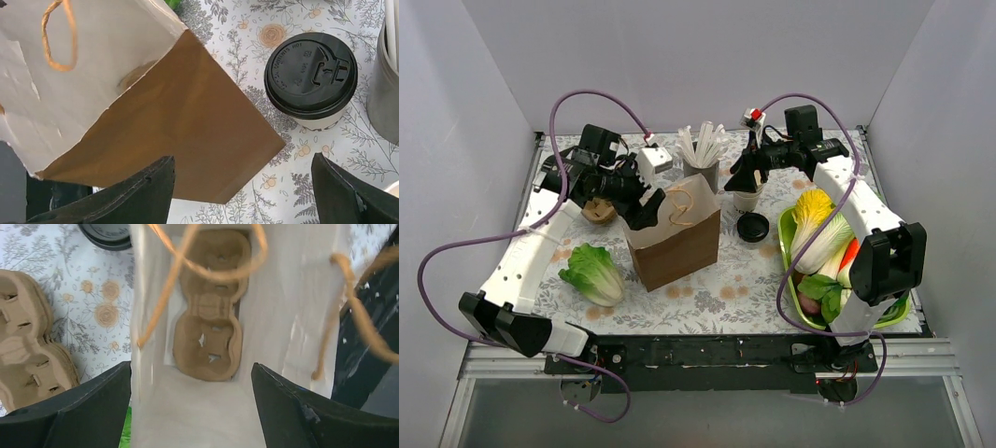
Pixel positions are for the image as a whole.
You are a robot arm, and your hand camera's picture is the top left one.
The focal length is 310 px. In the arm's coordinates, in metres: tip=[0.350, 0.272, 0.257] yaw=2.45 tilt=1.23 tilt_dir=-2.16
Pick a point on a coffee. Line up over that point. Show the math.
Coffee: pixel (310, 78)
Spot straight below the gripper: (301, 204)
Gap right in the picture ≈ 0.028 m
Gap up in the picture ≈ 0.105 m
Picture right, in the arm's axes = (cos(yaw), sin(yaw)) = (cos(2.45), sin(2.45)) = (-0.770, 0.638)
Picture up, in the arm's axes = (-sin(yaw), cos(yaw)) = (-0.638, -0.770)
Move = gap right * picture right + gap up * picture up = 0.028 * (-0.770, 0.638) + 0.105 * (-0.638, -0.770) = (-0.089, -0.063) m
New position = tip + move = (0.350, 0.272) + (-0.089, -0.063) = (0.261, 0.209) m
Length of the move = sqrt((-0.089)^2 + (-0.063)^2) = 0.109 m
Lined up to begin with (within 0.02 m)? 0.109 >= 0.02, so no
